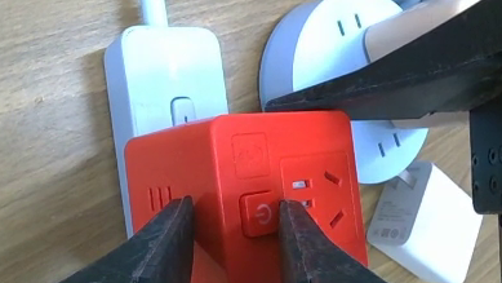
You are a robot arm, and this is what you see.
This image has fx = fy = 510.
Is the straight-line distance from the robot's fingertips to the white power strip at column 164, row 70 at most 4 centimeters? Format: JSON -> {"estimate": false}
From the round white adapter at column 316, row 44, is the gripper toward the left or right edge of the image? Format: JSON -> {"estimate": "left"}
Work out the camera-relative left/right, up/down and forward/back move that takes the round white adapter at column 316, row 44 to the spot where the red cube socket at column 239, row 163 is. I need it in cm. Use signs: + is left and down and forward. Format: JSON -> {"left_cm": 3.4, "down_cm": 5.5, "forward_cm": -9.7}
